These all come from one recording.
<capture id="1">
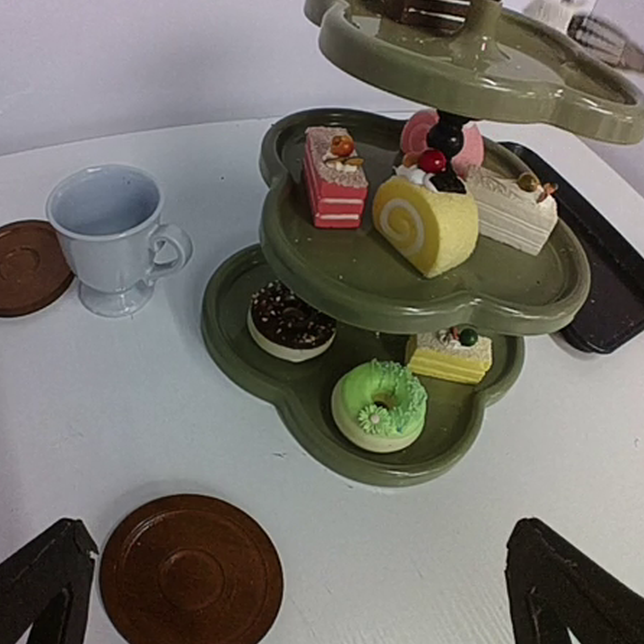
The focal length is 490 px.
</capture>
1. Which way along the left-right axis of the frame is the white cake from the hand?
Right
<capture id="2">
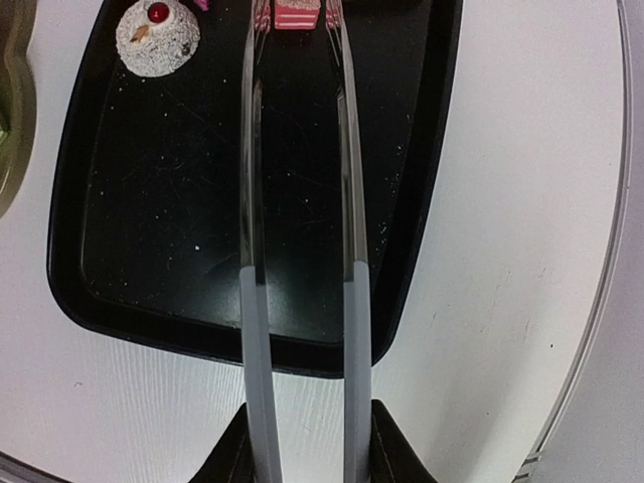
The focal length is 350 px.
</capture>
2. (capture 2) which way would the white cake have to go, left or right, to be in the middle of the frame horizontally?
Right
